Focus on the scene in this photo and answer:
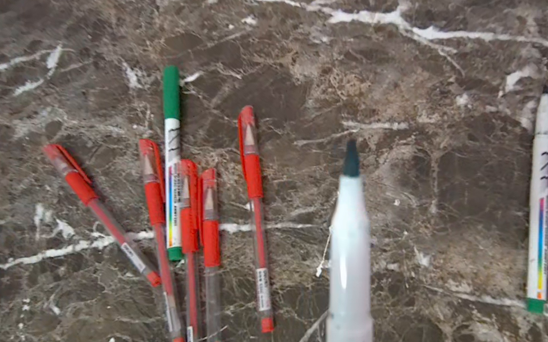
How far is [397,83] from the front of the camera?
26.7cm

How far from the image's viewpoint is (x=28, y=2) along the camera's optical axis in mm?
416

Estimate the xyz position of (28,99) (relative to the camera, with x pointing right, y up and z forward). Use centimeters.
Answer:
(-20.7, 5.8, 38.2)

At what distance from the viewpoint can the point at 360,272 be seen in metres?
0.078

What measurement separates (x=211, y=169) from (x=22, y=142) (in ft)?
0.604

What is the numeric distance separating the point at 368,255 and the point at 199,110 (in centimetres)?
25.9

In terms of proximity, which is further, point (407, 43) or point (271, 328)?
point (407, 43)

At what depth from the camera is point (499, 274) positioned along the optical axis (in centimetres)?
21.4

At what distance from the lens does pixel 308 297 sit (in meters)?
0.253

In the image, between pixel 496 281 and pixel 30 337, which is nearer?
pixel 496 281

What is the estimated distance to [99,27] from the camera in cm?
37.7

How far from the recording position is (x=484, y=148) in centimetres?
23.5

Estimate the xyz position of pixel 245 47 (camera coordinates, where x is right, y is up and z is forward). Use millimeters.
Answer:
(-19, 92, 319)

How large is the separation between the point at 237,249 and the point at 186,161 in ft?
0.237

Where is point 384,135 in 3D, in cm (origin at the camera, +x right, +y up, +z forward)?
(7.8, 2.3, 26.1)

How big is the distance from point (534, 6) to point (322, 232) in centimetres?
21.1

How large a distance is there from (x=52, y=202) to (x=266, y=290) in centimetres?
19.6

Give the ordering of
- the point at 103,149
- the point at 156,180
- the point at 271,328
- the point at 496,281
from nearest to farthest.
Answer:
the point at 496,281, the point at 271,328, the point at 156,180, the point at 103,149

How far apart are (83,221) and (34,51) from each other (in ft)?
0.548

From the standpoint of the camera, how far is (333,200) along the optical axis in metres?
0.262

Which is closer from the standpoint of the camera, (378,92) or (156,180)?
(378,92)

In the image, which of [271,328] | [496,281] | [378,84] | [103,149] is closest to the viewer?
[496,281]

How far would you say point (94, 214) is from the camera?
0.320 meters
